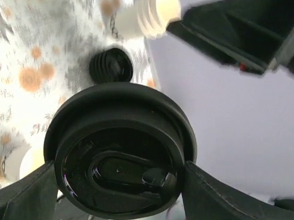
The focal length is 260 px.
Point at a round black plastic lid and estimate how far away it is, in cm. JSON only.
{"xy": [118, 157], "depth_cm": 13.7}
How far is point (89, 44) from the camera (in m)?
0.587
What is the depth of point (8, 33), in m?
0.457
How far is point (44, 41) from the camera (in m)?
0.507
